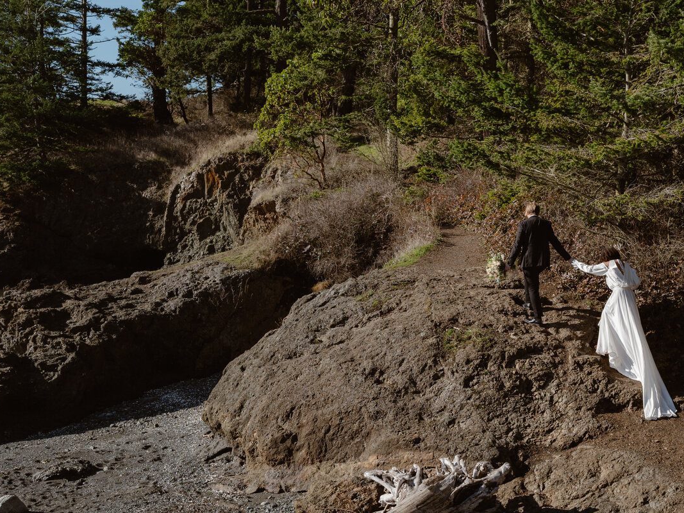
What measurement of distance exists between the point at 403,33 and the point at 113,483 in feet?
44.0

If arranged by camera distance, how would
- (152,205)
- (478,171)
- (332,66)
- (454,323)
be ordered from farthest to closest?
(152,205) > (332,66) > (478,171) > (454,323)

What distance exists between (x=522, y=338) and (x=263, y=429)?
362 cm

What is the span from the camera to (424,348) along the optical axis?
7.50 m

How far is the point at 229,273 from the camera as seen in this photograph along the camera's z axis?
1365 cm

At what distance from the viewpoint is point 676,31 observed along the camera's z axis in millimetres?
7249

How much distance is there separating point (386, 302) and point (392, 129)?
6.38 metres

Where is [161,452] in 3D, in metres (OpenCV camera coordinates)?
(-2.76, 3.00, 8.70)

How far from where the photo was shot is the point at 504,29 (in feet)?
54.3

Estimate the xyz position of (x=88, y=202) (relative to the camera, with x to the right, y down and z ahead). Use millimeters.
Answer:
(-11379, -2430, 25445)

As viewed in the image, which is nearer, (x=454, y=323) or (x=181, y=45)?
(x=454, y=323)

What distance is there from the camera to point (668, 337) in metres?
7.65

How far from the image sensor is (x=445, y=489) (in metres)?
5.33

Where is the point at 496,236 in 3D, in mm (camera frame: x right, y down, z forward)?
(2926, -383, 10689)

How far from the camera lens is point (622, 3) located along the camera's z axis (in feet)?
27.9

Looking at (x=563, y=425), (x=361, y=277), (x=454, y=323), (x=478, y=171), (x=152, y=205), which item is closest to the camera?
(x=563, y=425)

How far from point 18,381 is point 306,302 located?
5503 mm

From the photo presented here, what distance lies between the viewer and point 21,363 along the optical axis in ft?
35.8

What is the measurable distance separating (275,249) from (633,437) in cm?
1021

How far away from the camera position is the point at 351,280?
33.5ft

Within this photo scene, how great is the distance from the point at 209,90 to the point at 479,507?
2818 centimetres

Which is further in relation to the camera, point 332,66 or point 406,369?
point 332,66

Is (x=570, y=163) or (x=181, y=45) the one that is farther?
(x=181, y=45)
